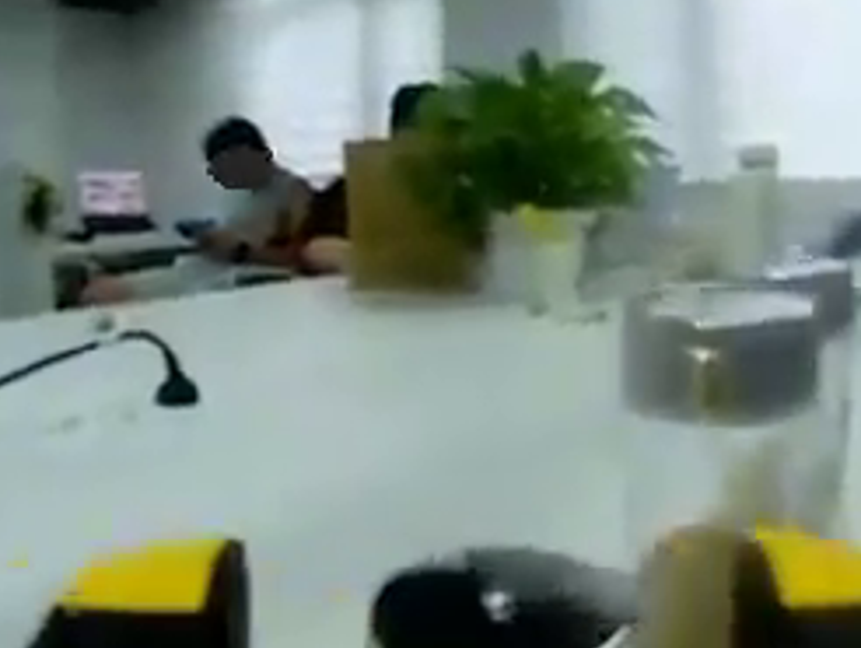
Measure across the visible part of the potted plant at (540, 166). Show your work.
Physical size ≈ 28.7 cm
Edges: (446, 88), (594, 211)
Size in pixels = √((594 − 446)² + (211 − 88)²) = 192 px
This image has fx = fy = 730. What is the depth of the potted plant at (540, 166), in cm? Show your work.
Depth = focal length × physical size / size in pixels = 730 × 28.7 / 192 = 109.1 cm
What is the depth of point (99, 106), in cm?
481.0
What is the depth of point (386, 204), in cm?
117.1
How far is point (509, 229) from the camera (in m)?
1.028
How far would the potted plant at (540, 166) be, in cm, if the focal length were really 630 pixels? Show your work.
Depth = focal length × physical size / size in pixels = 630 × 28.7 / 192 = 94.2 cm
